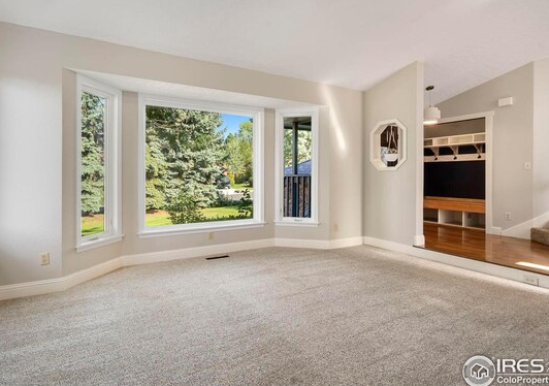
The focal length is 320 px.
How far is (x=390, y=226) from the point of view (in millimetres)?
5198

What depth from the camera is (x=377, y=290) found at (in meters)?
3.35

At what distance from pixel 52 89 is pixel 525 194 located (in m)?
6.75

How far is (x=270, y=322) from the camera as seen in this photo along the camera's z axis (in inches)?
101

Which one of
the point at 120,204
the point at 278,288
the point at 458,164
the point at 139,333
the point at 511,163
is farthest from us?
the point at 458,164

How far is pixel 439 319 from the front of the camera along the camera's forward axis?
269 cm

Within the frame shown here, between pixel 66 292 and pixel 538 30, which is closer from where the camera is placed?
pixel 66 292

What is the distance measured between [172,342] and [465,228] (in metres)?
6.05

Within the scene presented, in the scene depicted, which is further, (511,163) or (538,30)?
(511,163)

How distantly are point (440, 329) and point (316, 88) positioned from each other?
3.72 m

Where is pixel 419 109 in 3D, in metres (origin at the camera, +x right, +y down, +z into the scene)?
(2.09, -1.21, 4.76)

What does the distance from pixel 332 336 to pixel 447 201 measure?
5.45 meters

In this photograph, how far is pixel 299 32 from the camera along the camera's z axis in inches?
148

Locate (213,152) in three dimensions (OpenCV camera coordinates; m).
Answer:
(-0.95, -0.63, 4.88)

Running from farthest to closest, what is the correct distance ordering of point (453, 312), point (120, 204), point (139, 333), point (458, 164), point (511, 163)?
point (458, 164) → point (511, 163) → point (120, 204) → point (453, 312) → point (139, 333)

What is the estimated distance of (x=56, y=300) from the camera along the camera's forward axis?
292cm

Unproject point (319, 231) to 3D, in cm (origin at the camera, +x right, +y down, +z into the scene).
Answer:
(71, 62, 522)

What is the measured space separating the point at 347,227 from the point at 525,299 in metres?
2.60

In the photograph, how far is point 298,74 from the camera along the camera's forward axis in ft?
15.5

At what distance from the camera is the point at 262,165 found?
5.16 m

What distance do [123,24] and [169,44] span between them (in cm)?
55

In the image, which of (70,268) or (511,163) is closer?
(70,268)

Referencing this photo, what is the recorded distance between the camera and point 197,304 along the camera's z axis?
9.53ft
